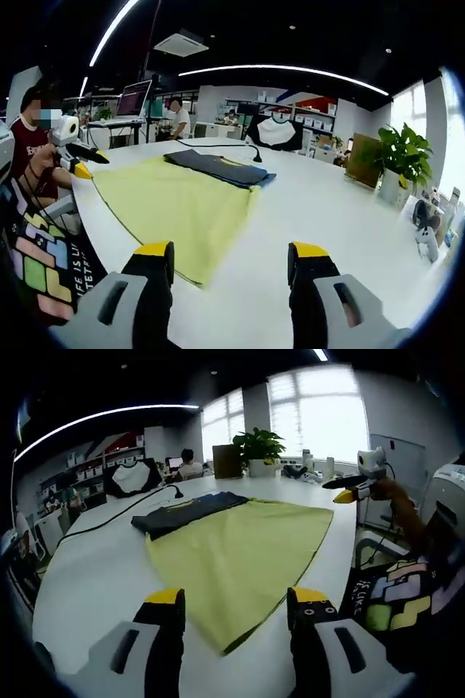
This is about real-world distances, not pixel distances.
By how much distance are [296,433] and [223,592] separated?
109.92 inches

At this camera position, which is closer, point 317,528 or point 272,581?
point 272,581

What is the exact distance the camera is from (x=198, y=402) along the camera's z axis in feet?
10.840

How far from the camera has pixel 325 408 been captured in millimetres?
1622

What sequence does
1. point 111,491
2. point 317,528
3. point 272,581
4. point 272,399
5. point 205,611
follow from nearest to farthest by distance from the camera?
point 205,611, point 272,581, point 317,528, point 111,491, point 272,399

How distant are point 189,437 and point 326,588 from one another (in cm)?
542.8

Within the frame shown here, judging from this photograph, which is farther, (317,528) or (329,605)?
(317,528)

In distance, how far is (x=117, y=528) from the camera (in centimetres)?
32.4

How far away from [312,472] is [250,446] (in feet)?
1.514

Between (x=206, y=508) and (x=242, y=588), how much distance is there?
293 mm

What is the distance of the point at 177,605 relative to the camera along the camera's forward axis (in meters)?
0.082

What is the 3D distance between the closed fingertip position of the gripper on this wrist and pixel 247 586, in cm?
4.0

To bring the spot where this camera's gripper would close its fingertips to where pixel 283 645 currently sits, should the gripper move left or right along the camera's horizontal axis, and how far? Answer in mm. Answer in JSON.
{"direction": "right", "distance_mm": 38}

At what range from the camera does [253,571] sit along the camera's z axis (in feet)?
0.585

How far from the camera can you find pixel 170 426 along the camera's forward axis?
14.411 ft

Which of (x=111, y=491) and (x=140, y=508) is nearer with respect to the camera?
(x=140, y=508)

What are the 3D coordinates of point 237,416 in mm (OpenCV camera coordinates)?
(0, -2419, 2915)

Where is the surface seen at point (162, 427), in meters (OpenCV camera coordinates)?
(-2.656, -3.320, 4.198)

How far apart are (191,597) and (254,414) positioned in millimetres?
3329

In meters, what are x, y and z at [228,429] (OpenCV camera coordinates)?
(-0.212, -2.237, 3.229)

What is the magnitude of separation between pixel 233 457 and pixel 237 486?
466 mm

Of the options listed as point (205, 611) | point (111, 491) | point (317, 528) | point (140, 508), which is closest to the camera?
point (205, 611)

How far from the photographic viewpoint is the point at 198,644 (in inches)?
3.61

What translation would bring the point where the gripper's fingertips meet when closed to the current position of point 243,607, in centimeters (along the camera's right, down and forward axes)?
(0.8, 3.2, 0.4)

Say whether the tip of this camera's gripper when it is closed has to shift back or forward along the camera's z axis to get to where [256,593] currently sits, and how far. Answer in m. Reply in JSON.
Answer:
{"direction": "forward", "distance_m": 0.022}

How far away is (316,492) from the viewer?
564 mm

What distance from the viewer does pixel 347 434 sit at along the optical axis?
1.581m
